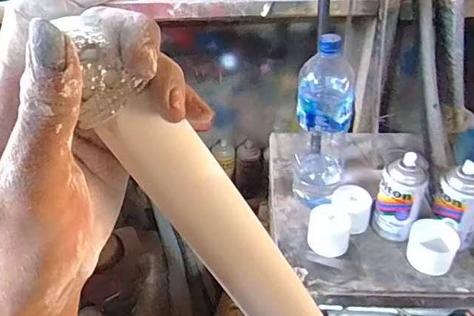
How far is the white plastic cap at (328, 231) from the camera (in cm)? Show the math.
Opposite edges: (328, 203), (328, 258)
True span ≈ 8.9 cm
Apparent span = 258 - 203 = 55 px
Focal length ≈ 420 px
Depth = focal length × true span / apparent span = 420 × 8.9 / 55 = 68.0 cm
